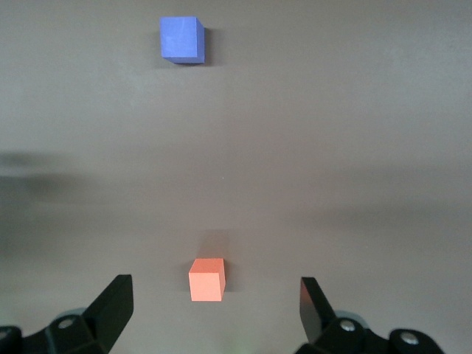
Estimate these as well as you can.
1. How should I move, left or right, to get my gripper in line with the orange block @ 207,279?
left
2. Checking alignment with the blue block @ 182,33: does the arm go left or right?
left
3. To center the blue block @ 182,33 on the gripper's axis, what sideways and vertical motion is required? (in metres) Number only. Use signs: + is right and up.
[-0.074, 0.255]
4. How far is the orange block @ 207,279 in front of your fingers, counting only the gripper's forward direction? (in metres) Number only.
0.374
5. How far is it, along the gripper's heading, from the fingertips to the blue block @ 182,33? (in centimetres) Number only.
32.0
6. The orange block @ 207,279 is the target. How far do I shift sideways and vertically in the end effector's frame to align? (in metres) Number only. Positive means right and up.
[-0.045, -0.183]
